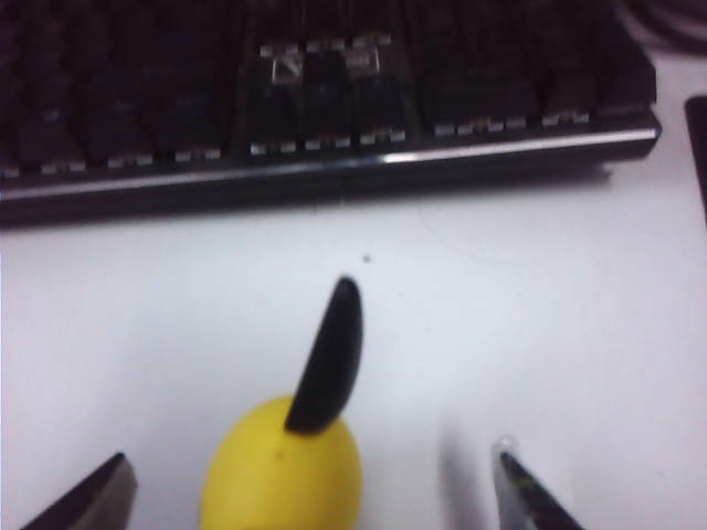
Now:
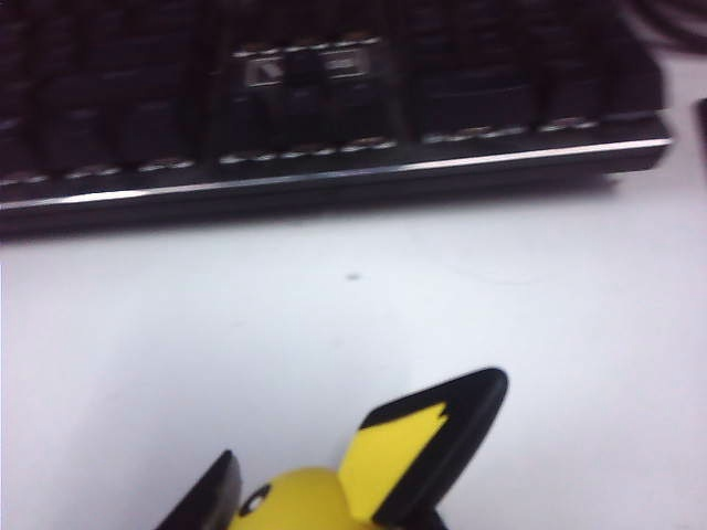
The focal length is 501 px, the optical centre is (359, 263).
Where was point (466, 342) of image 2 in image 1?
[472, 316]
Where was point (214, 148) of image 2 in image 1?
[244, 139]
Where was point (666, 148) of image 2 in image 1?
[656, 141]
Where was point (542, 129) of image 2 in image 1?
[543, 123]
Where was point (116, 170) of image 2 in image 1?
[151, 160]
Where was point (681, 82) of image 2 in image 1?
[673, 80]
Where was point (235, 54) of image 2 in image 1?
[262, 53]
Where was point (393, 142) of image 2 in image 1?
[406, 134]
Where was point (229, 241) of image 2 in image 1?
[253, 225]
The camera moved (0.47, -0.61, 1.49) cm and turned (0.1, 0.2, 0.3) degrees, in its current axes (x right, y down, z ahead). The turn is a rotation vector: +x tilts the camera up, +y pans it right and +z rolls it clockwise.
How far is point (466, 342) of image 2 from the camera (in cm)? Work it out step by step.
In image 1: (472, 316)
Lens distortion: small
Corrected for the turn = (472, 316) rotated by (-0.1, -0.2, -0.3) degrees = (470, 316)
Parallax in y = 316 − 342 = -26 px
Pixels from centre = 316 − 263 = 53 px
Depth = (focal length × move down − pixels from centre × move ahead) ÷ parallax = (501 × (-0.61) − 53 × 1.49) ÷ (-26) = (-305.61 − 78.97) ÷ (-26) = -384.58 ÷ (-26) = 14.8 cm
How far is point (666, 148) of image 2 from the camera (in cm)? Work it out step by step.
In image 1: (656, 141)
Lens distortion: small
Corrected for the turn = (656, 141) rotated by (-0.1, -0.2, -0.3) degrees = (653, 141)
Parallax in x = 653 − 666 = -13 px
Pixels from centre = 653 − 359 = 294 px
Depth = (focal length × move right − pixels from centre × move ahead) ÷ parallax = (501 × 0.47 − 294 × 1.49) ÷ (-13) = (235.47 − 438.06) ÷ (-13) = -202.59 ÷ (-13) = 15.6 cm
